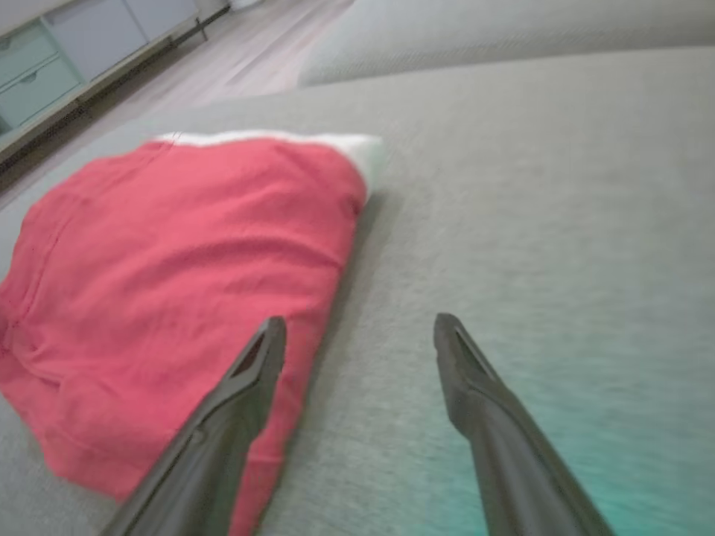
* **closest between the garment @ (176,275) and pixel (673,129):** the garment @ (176,275)
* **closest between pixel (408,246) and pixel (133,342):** pixel (133,342)
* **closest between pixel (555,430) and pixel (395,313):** pixel (555,430)
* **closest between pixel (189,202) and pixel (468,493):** pixel (468,493)
